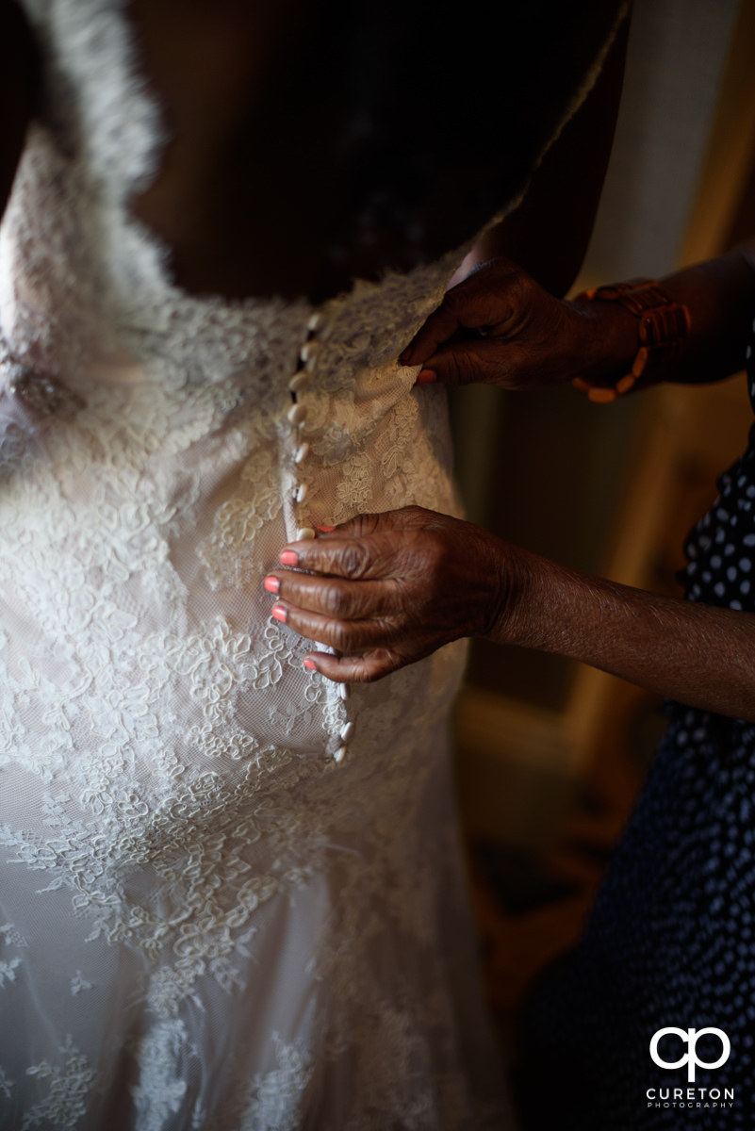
Between point column 45, row 220 and point column 738, row 270, which is nearer the lens?
Answer: Point column 45, row 220 is closest.
what is distance between the orange beaded bracelet at column 650, row 332 and point column 45, row 220
Answer: My estimate is 33.4 cm.
How far into the scene is the orange beaded bracelet, counting from the camera?
Answer: Its depth is about 53.2 cm.
